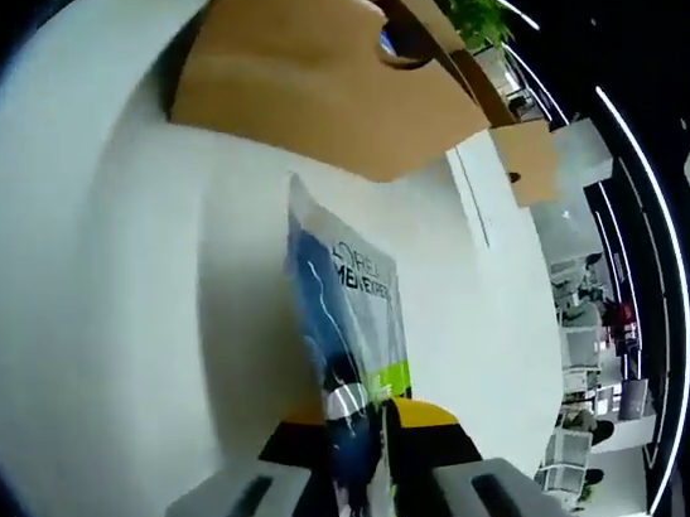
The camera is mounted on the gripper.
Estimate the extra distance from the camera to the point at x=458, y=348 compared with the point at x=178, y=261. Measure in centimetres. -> 11 centimetres.
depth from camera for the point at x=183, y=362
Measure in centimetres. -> 9 centimetres.
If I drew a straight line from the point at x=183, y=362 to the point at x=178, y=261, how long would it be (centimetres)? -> 4 centimetres.
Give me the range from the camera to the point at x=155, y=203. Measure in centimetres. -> 10 centimetres.
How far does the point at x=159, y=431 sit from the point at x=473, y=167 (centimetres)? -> 49 centimetres.
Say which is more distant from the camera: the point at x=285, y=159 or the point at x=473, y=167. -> The point at x=473, y=167.
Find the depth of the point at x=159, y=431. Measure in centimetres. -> 7 centimetres.
